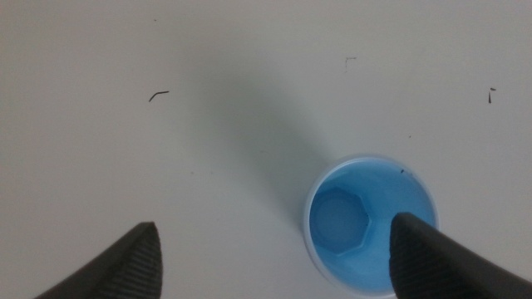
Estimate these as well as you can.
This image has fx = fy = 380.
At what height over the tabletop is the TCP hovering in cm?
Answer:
14.8
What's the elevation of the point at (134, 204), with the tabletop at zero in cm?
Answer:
0.0
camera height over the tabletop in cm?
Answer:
27.1
